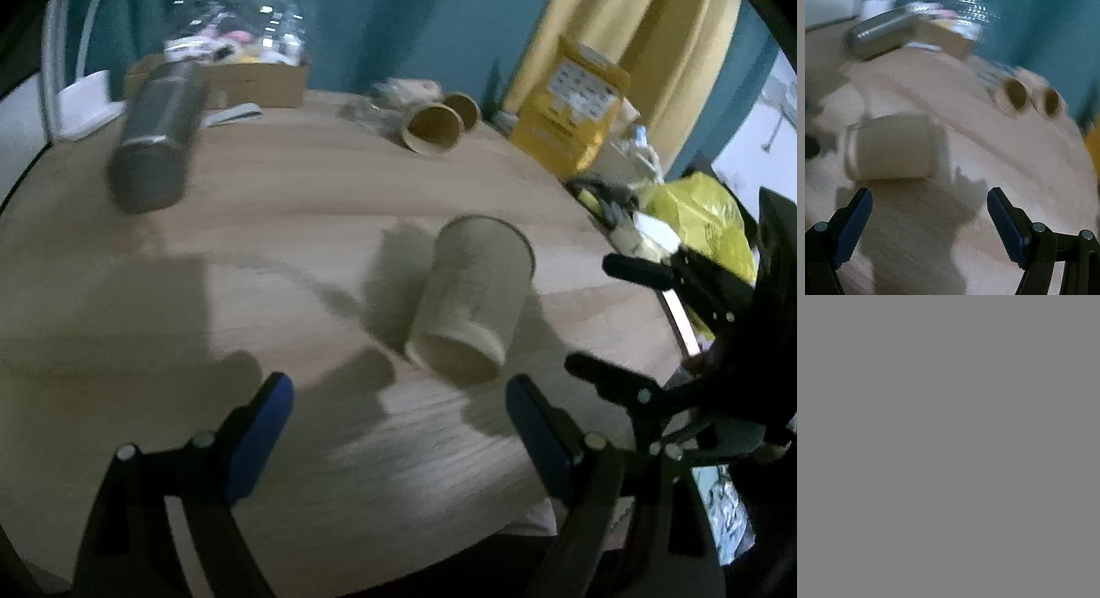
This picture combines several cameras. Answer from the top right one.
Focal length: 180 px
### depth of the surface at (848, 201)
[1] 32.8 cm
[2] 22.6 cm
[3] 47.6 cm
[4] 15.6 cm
[4]

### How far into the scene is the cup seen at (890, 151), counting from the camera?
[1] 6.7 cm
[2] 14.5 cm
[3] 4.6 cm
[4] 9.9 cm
[2]

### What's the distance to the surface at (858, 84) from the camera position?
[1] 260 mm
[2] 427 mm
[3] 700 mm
[1]

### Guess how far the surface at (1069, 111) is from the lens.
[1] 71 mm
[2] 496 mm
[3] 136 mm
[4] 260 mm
[2]

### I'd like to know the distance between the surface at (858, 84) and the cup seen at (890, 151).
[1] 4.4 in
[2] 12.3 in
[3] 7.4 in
[3]

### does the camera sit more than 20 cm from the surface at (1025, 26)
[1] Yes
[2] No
[1]

